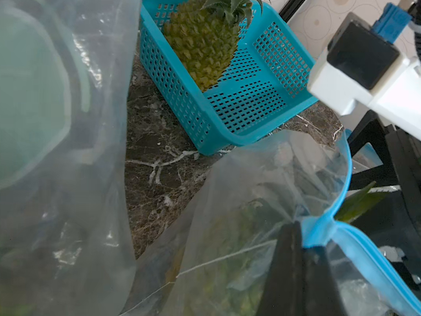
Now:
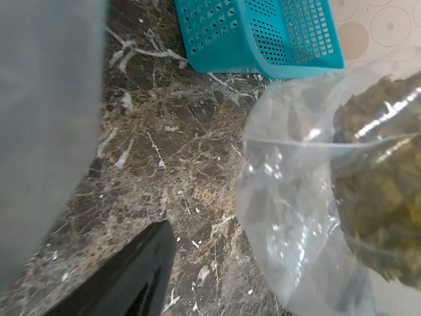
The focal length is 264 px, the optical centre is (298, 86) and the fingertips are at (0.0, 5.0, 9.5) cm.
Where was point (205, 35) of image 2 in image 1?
[200, 135]
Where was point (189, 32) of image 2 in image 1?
[191, 133]
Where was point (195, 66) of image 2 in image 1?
[204, 153]
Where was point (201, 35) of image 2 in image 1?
[198, 135]
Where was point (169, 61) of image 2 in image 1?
[186, 159]
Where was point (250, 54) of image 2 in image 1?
[227, 139]
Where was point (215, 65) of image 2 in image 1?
[215, 149]
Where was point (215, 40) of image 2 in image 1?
[206, 135]
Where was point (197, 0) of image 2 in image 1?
[187, 113]
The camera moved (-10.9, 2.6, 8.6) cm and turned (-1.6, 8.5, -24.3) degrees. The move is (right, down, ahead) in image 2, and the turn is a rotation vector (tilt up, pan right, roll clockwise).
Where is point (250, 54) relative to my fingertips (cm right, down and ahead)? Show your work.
In image 1: (227, 139)
Lens distortion: small
Corrected for the turn = (227, 139) rotated by (1.6, -8.5, 24.3) degrees = (169, 90)
Disparity in x = 169 - 250 = -81 px
Pixels from centre = 169 - 298 = -129 px
Depth = (focal length · move right - pixels from centre · move ahead) / disparity = (264 · (-10.9) - (-129) · 8.6) / (-81) = (-2877.6 - (-1109.4)) / (-81) = -1768.2 / (-81) = 21.8 cm
Right of the camera ≈ -4.0 cm
Down from the camera ≈ -2.5 cm
Offset = (right, down, depth) - fingertips = (-4.0, -2.5, 21.8) - (0.0, 5.0, 9.5) = (-4.0, -7.5, 12.3) cm
Between the fingers? no
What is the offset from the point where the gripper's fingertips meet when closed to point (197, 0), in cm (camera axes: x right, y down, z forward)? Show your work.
In image 1: (187, 113)
Lens distortion: small
Corrected for the turn = (187, 113) rotated by (1.6, -8.5, 24.3) degrees = (139, 47)
Disparity in x = 139 - 197 = -58 px
Pixels from centre = 139 - 298 = -159 px
Depth = (focal length · move right - pixels from centre · move ahead) / disparity = (264 · (-10.9) - (-159) · 8.6) / (-58) = (-2877.6 - (-1367.4)) / (-58) = -1510.2 / (-58) = 26.0 cm
Right of the camera ≈ -9.9 cm
Down from the camera ≈ -7.9 cm
Offset = (right, down, depth) - fingertips = (-9.9, -7.9, 26.0) - (0.0, 5.0, 9.5) = (-9.9, -12.9, 16.5) cm
Between the fingers? no
